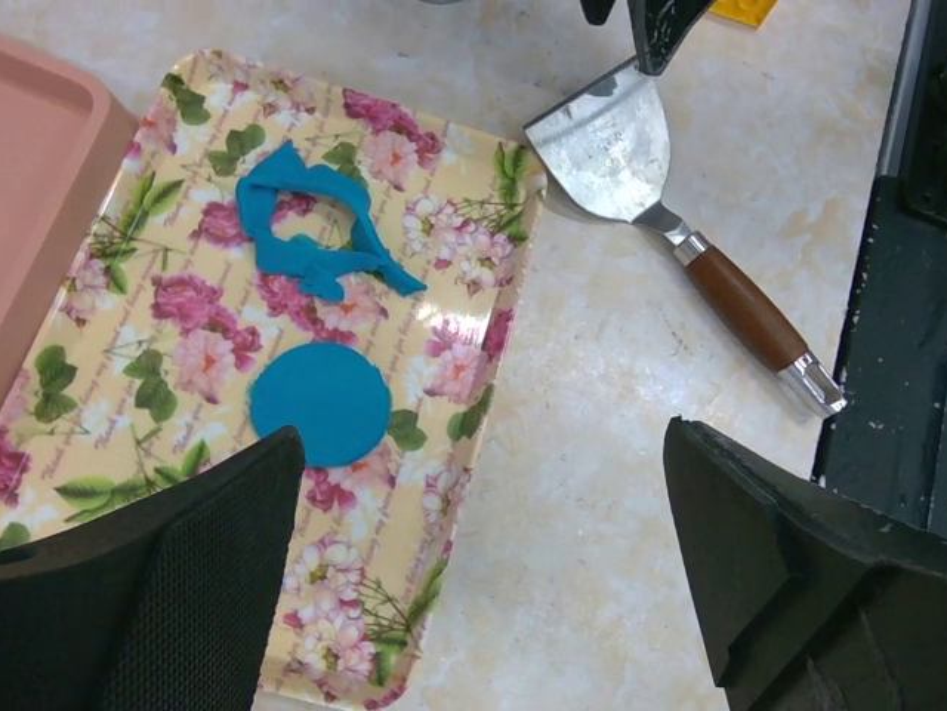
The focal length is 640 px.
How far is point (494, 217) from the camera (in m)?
0.360
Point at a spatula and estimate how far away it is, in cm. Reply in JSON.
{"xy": [601, 134], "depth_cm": 36.0}
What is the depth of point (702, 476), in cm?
12.4
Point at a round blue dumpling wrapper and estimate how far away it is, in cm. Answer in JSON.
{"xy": [318, 391], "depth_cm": 31.6}
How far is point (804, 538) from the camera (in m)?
0.084
